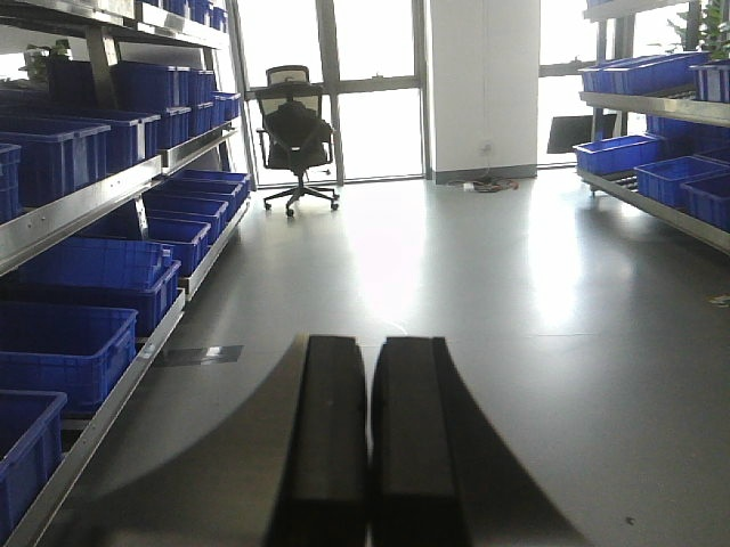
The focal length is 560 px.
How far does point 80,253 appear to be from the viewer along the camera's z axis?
6.066ft

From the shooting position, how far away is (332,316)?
2.465 metres

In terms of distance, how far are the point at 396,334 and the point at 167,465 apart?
2.216 metres

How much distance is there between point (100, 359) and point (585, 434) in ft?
4.280

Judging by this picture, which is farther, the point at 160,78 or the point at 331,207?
the point at 331,207

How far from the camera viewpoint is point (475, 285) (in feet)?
8.804

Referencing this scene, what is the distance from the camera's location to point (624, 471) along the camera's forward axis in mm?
1418

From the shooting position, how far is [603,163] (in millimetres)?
3842

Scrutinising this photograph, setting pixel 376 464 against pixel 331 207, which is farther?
pixel 331 207

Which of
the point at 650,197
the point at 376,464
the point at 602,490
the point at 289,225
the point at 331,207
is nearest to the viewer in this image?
the point at 376,464

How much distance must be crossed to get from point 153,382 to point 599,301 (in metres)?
1.824

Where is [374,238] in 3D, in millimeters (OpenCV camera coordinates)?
(134, -58, 3566)

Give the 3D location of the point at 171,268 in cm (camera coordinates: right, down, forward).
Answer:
(-67.1, 7.6, 207.9)

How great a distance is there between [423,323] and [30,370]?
1.442 m

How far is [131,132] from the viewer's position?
70.99 inches

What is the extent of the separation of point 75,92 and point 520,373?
1.957 metres

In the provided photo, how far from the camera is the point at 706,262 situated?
272.7 centimetres

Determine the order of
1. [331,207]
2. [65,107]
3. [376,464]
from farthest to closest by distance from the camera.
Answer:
[331,207] > [65,107] > [376,464]

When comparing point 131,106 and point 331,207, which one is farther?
point 331,207

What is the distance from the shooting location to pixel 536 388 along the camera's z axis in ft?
5.939

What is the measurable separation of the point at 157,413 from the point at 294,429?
193.0 centimetres

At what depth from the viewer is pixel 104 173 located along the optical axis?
1.650m

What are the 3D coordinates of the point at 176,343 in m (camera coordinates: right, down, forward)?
(-0.732, 0.396, 2.328)
